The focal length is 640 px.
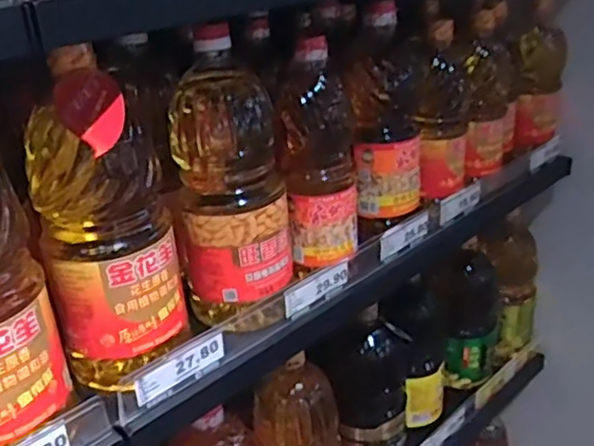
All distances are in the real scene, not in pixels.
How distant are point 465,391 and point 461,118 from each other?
442 millimetres

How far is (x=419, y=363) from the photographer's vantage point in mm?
923

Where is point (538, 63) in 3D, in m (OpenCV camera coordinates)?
(0.343, -0.227, 0.922)

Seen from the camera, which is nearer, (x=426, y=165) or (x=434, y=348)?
(x=426, y=165)

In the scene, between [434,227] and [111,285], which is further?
[434,227]

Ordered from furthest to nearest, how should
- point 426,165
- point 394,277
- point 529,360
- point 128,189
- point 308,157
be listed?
point 529,360 → point 394,277 → point 426,165 → point 308,157 → point 128,189

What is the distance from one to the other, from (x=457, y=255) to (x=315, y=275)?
1.245 feet

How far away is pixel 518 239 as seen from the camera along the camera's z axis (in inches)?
40.36

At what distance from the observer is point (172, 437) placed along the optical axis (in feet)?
2.110

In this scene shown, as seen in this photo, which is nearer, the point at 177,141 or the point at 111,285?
the point at 111,285

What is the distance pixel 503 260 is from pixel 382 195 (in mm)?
428

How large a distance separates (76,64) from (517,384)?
3.263 feet

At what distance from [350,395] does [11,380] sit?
494 mm

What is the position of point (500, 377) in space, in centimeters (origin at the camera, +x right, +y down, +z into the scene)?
(33.7, 25.5, 107.0)

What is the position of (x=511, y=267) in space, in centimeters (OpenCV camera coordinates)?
(35.1, 7.2, 106.3)

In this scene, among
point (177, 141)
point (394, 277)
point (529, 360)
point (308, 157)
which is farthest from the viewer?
point (529, 360)

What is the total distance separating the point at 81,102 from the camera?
1.478 feet

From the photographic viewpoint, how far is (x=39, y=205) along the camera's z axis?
18.89 inches

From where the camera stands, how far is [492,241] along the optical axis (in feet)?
3.469

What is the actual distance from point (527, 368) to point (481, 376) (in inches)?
6.43

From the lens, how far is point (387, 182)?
72.4 cm

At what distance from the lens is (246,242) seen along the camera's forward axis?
0.570 meters

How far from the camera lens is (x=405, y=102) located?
2.483 ft
